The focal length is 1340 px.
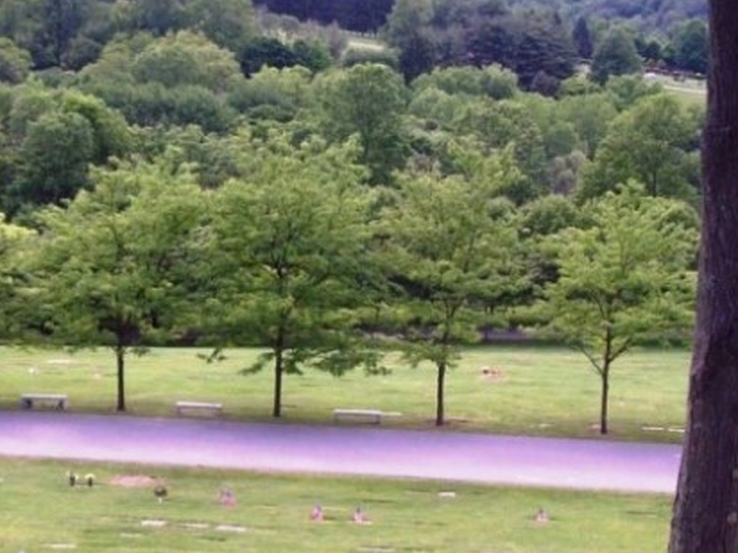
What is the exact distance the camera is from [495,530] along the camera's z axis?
21.8 meters

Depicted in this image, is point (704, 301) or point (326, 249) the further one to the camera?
point (326, 249)

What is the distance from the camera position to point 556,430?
3155 cm

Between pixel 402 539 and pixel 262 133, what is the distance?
53951 mm

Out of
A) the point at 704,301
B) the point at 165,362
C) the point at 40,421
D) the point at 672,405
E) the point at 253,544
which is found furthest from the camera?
the point at 165,362

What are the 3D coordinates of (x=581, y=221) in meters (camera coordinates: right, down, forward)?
(9.47, -2.47, 59.82)

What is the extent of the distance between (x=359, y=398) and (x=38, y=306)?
9.00 m

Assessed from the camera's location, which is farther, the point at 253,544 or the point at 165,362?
the point at 165,362

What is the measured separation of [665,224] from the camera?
1440 inches

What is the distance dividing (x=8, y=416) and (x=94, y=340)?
3.06m

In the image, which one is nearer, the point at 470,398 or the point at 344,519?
the point at 344,519

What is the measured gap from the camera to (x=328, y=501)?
23.5 metres

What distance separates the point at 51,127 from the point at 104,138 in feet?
14.8

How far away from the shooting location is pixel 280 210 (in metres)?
32.6

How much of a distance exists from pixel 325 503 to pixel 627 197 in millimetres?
15577

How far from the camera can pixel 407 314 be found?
108 feet

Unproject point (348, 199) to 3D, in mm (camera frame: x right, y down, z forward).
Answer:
(-515, -1915, 33387)

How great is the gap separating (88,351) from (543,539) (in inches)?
1031

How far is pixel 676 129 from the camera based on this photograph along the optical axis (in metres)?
70.3

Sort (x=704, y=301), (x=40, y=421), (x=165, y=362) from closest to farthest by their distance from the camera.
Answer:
1. (x=704, y=301)
2. (x=40, y=421)
3. (x=165, y=362)

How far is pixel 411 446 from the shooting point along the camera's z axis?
28.9 metres

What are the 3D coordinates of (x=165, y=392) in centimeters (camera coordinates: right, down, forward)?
(-540, 310, 3551)

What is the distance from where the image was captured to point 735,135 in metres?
8.31
